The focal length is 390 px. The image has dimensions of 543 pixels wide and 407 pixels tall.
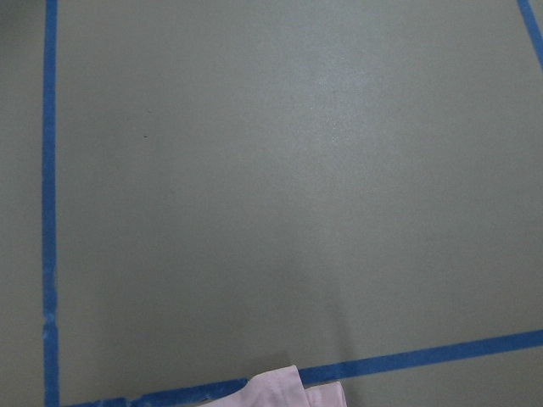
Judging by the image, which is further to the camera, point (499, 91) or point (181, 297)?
point (499, 91)

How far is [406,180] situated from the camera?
0.292 meters

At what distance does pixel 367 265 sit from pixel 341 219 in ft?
0.124

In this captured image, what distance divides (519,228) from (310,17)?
0.234 m

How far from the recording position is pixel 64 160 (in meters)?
0.299

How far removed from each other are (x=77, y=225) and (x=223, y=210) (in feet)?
0.348

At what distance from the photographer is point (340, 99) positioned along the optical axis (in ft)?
1.022

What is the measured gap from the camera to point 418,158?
0.975 feet

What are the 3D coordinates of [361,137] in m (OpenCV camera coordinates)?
(0.068, -0.050, 0.302)

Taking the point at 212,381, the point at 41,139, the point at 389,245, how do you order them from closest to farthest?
the point at 212,381 → the point at 389,245 → the point at 41,139

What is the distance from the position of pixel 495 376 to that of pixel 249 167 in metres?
0.219

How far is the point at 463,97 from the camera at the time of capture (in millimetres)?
311

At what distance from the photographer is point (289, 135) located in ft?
0.996

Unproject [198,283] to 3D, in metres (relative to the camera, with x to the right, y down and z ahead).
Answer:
(-0.052, 0.057, 0.273)

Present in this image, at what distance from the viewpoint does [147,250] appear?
0.279 m

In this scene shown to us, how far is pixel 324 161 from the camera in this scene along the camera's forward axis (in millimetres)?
297

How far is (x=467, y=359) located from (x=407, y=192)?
119mm

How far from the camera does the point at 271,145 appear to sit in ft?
0.989

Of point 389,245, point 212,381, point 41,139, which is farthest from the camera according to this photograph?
point 41,139

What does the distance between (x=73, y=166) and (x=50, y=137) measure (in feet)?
0.106

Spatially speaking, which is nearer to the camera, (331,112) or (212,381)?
(212,381)

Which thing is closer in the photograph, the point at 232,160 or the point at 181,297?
the point at 181,297

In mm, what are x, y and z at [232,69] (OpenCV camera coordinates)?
(-33, -108, 320)
